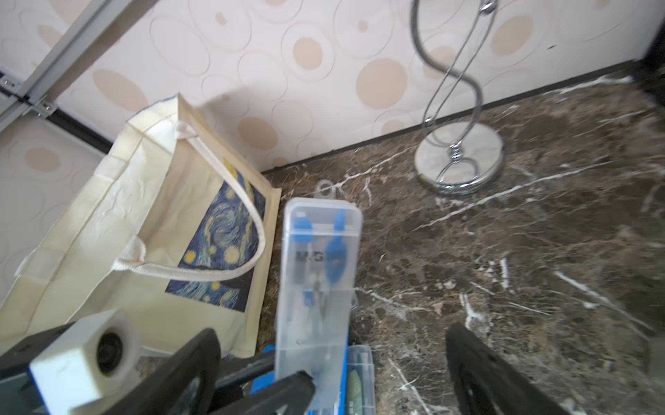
In a top-bottom mirrored copy of this photo, which side shows the marble at (534, 260), left or right?
Right.
Sweeping left in the camera image, does the gripper travel toward or away from the marble at (534, 260)?
Away from.
Suppose another picture is butted against this photo's right edge. Is the chrome stand at (455, 167) nearer that shared border than the opposite edge?
Yes.
Which way should a virtual pan shift the view, left or right, so that the chrome stand at (455, 167) drifts toward the centre?
Right.
